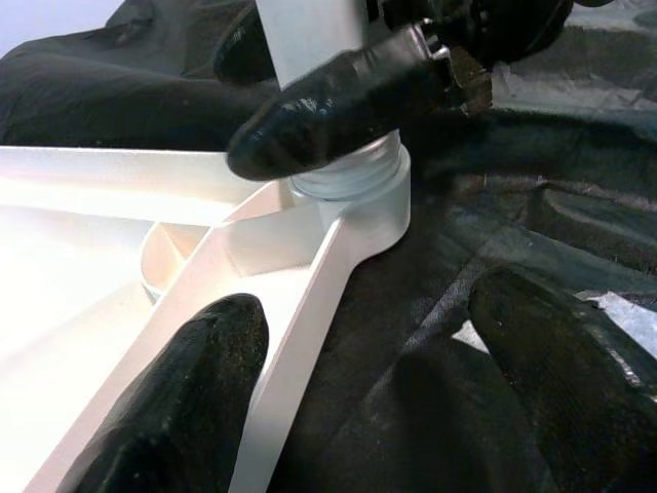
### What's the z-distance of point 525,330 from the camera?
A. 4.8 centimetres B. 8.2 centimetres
B

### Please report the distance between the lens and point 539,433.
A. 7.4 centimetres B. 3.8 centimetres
A

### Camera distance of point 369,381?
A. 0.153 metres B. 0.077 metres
A

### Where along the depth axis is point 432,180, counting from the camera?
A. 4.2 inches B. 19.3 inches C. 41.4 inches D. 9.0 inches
D

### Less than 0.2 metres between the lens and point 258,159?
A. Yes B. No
A

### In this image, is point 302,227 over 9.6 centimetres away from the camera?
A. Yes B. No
A

